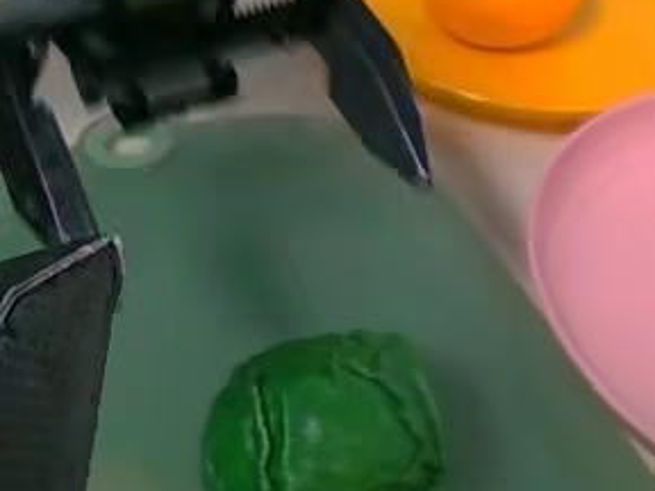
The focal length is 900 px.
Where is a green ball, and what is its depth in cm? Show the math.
Pixel: (324, 444)
Edges: (206, 466), (437, 424)
Apparent size = sqrt((437 - 206)**2 + (466 - 424)**2) = 235 px
Real size ~ 5.8 cm
Distance from the camera = focal length * real size / apparent size = 900 * 5.8 / 235 = 22.2 cm
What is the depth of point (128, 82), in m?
0.254
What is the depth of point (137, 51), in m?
0.248
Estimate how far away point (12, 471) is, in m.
0.070
